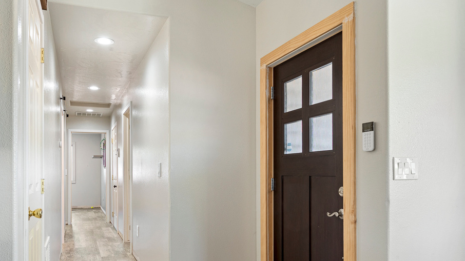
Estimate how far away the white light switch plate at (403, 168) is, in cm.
166.0
